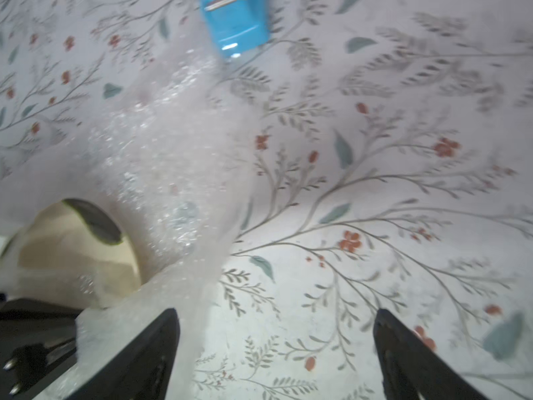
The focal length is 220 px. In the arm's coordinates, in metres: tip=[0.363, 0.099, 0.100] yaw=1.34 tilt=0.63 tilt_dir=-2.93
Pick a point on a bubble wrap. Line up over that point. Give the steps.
Bubble wrap: at (158, 163)
Spot straight below the gripper: (310, 275)
Error right in the image ≈ -0.154 m
Error up in the image ≈ 0.093 m
Image right, in the arm's axes = (cos(yaw), sin(yaw)) = (cos(1.34), sin(1.34)) = (0.229, 0.973)
Image up, in the arm's axes = (-sin(yaw), cos(yaw)) = (-0.973, 0.229)
Move = error right × image right + error up × image up = -0.154 × (0.229, 0.973) + 0.093 × (-0.973, 0.229) = (-0.126, -0.129) m
New position = tip + move = (0.363, 0.099) + (-0.126, -0.129) = (0.237, -0.030) m
Distance to move = √((-0.126)² + (-0.129)²) = 0.180 m
Lined up already (within 0.02 m)? 0.180 ≥ 0.02, so no
